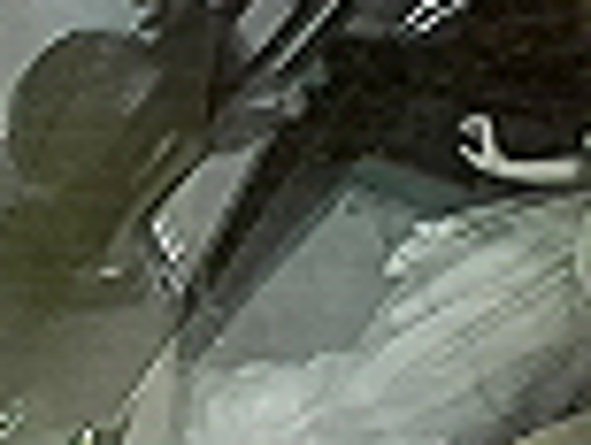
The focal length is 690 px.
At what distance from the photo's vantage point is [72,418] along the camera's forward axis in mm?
1035

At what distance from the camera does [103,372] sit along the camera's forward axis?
1058mm

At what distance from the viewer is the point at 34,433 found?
98.9 centimetres

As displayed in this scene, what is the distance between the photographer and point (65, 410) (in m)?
1.025
